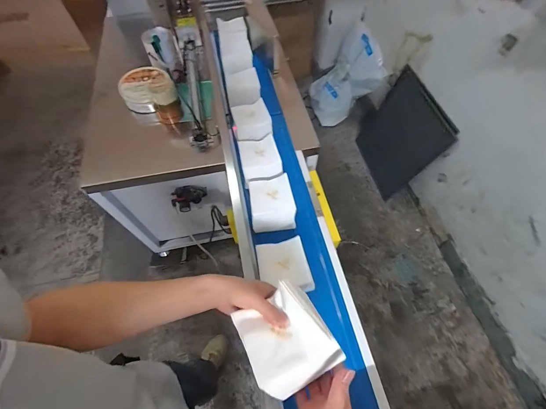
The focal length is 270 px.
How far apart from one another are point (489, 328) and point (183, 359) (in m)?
1.44

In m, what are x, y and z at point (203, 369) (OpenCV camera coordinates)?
(-0.310, 0.739, 1.214)

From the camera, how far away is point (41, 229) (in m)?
1.65

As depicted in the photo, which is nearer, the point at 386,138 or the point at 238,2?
the point at 238,2

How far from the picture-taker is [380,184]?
1746mm

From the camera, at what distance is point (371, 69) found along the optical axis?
1.81 meters

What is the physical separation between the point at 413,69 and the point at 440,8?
0.47m

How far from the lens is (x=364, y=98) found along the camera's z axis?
75.96 inches

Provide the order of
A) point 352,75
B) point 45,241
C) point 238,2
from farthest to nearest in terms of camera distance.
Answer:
point 352,75
point 45,241
point 238,2

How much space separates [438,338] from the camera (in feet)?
4.36

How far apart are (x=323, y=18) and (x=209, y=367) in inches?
89.09

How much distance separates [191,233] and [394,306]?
1115 millimetres

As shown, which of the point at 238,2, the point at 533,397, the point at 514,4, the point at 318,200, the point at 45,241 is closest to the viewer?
the point at 318,200

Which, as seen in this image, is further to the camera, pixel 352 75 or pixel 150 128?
pixel 352 75

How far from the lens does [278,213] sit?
0.72 m

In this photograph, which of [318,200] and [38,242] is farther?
[38,242]

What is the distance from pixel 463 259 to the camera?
140.0 centimetres

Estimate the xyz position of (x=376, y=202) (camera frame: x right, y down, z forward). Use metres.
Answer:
(0.653, -0.010, 1.718)

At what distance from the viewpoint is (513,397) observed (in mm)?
1166

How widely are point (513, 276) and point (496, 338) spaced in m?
0.31

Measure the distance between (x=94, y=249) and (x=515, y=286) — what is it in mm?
2207

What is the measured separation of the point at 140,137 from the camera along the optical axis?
3.719 feet

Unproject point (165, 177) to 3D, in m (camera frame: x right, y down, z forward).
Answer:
(-0.358, -0.090, 0.904)
